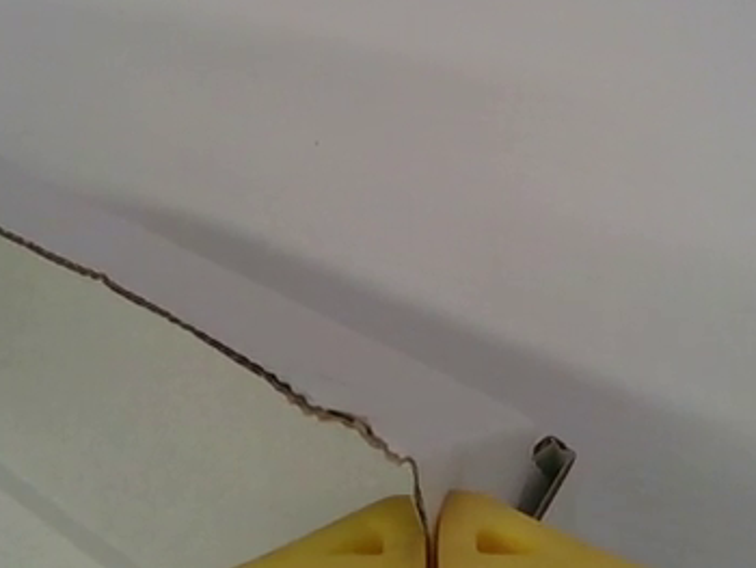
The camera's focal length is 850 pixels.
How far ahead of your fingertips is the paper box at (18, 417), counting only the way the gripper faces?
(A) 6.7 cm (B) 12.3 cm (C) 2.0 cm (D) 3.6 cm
B
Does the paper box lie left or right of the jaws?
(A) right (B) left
B
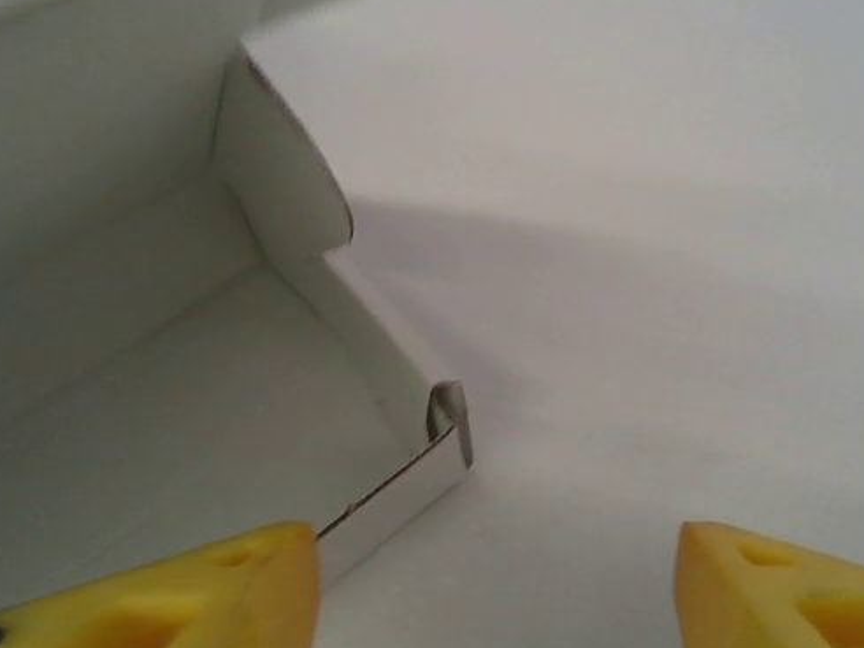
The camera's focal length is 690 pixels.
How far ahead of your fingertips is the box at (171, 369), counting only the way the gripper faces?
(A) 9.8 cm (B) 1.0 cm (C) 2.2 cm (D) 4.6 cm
A
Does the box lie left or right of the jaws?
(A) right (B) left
B
